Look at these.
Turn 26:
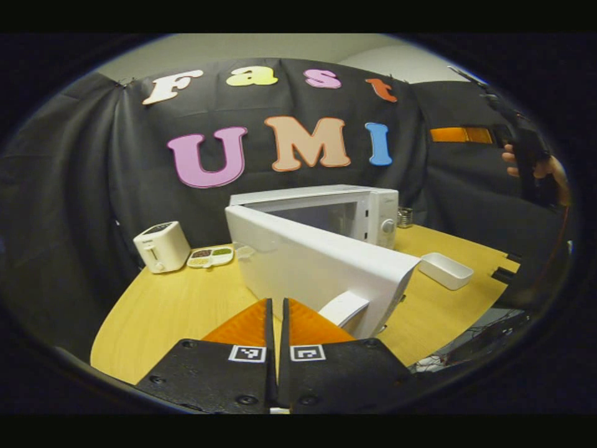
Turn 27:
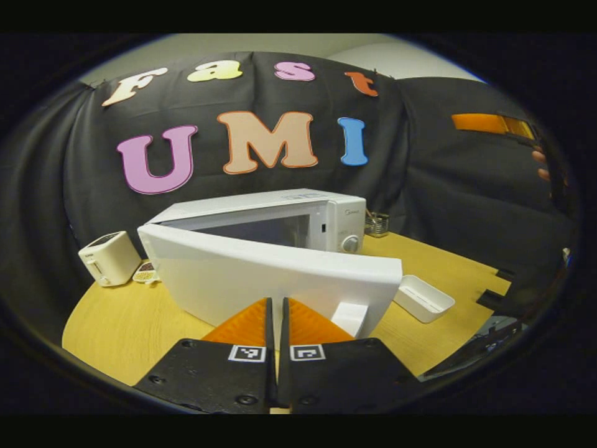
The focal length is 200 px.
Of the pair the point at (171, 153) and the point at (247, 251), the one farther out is the point at (171, 153).
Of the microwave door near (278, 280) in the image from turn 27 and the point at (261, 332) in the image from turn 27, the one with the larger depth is the microwave door near (278, 280) in the image from turn 27.
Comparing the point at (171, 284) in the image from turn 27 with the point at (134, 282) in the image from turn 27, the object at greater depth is the point at (134, 282) in the image from turn 27.
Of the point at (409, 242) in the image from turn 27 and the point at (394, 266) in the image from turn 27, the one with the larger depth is the point at (409, 242) in the image from turn 27.
